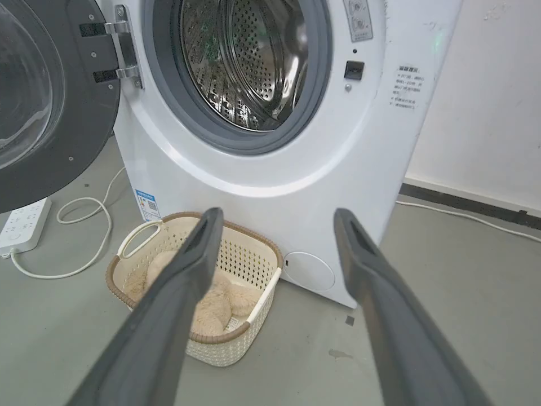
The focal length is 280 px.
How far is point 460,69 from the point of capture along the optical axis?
2.327ft

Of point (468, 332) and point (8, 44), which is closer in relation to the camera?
point (8, 44)

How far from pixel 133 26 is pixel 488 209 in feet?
3.470

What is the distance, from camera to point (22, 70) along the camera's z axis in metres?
0.396

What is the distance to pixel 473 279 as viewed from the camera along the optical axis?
68.4 centimetres

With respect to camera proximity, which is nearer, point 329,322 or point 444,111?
point 329,322

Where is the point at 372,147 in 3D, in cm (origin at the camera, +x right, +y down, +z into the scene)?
(13.8, -7.6, 37.7)

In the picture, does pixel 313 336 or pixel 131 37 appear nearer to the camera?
pixel 131 37

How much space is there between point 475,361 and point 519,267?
34.5 cm

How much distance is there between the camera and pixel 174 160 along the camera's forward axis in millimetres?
586

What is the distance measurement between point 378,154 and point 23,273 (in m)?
0.856

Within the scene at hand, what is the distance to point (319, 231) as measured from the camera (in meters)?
0.504

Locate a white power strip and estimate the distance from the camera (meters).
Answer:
[24, 225], 0.780 meters

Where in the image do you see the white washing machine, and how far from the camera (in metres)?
[271,170], 0.501 metres

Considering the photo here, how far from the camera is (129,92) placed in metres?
0.550

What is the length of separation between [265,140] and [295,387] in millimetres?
440

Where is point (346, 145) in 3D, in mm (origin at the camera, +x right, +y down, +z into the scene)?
(111, -84, 404)

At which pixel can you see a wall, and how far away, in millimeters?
[531,101], 677 millimeters

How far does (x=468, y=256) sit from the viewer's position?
0.748 metres

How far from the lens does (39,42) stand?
367 millimetres
